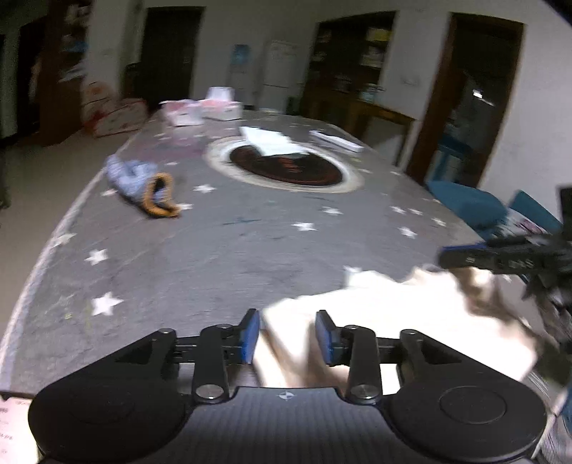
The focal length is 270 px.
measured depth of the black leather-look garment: No black leather-look garment in this image.
distance between the grey star-patterned table @ (232,250) and the surface at (152,105): 4793 millimetres.
camera range to the round dark hotplate: 492 millimetres.
distant one of the surface at (513,296), the surface at (73,215): The surface at (513,296).
the cream garment @ (390,321) → the surface at (243,98) length: 4937 millimetres.
pixel of the tan cuff: (150,187)
